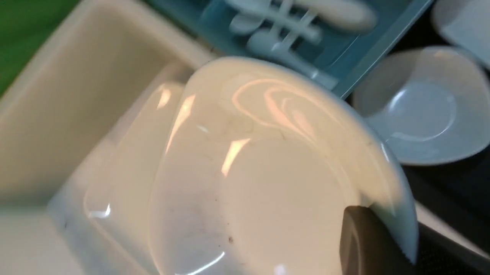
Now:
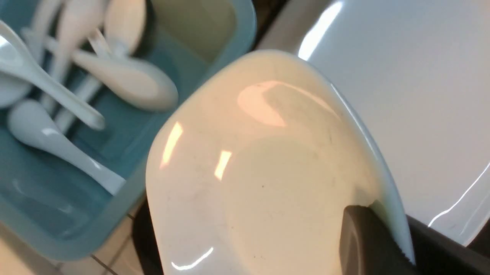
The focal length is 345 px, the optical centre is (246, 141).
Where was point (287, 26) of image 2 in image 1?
out of view
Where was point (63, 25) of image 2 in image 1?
out of view
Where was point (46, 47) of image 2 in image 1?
out of view
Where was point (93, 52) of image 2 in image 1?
out of view
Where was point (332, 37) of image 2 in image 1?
out of view
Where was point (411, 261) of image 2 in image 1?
on the gripper
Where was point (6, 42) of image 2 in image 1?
out of view
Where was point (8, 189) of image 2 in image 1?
hidden
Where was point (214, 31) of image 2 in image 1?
out of view
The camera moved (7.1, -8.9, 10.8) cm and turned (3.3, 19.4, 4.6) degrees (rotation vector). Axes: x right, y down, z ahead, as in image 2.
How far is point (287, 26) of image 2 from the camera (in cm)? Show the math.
In image 1: out of view, so can't triangulate
Depth by eye ≈ 32.4 cm
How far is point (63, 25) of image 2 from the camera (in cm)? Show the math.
In image 1: out of view, so can't triangulate
Depth by eye ≈ 32.0 cm
